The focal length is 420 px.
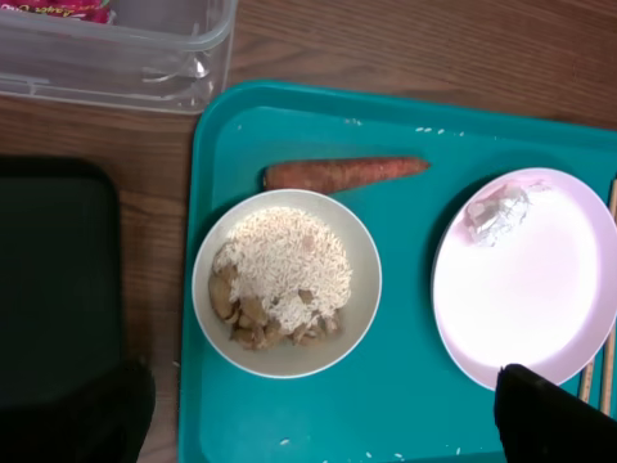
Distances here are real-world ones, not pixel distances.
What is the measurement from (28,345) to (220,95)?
20.5 centimetres

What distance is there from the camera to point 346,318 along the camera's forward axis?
0.951 feet

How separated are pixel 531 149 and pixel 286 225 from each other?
0.732ft

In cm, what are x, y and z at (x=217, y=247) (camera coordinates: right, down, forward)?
(-5.9, 1.1, 27.6)

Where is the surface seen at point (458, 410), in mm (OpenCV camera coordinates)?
(127, 152, 347)

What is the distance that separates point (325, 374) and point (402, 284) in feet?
0.301

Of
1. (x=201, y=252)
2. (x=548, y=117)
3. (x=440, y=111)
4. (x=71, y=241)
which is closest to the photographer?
(x=201, y=252)

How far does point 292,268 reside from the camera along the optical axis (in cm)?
28.7

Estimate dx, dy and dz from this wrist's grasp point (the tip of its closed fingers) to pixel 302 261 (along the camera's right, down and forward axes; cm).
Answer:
(-0.7, -1.3, 19.4)

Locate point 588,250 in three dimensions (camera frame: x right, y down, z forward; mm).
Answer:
(247, 16, 356)

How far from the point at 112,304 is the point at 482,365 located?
0.946 ft

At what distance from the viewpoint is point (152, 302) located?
0.293 m

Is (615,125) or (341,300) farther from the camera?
(615,125)

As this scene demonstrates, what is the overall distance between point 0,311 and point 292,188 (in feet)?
0.662

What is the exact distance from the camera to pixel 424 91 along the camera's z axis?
324 millimetres

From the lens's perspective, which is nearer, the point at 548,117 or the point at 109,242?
the point at 109,242

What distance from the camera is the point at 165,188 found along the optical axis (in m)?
0.290

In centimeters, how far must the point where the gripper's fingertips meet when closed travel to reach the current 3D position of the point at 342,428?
26.2

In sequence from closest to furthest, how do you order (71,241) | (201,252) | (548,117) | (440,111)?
(201,252) → (71,241) → (440,111) → (548,117)

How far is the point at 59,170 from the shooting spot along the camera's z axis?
273 millimetres

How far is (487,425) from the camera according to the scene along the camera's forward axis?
355mm

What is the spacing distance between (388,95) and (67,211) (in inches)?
9.17

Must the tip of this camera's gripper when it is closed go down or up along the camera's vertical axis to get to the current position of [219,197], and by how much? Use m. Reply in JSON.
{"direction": "up", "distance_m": 0.058}

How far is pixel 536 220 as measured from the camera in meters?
0.346

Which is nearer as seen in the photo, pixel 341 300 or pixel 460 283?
pixel 341 300

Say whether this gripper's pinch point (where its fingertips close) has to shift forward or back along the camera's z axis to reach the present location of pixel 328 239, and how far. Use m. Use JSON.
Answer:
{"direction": "forward", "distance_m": 0.192}

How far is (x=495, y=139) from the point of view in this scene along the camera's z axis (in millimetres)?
338
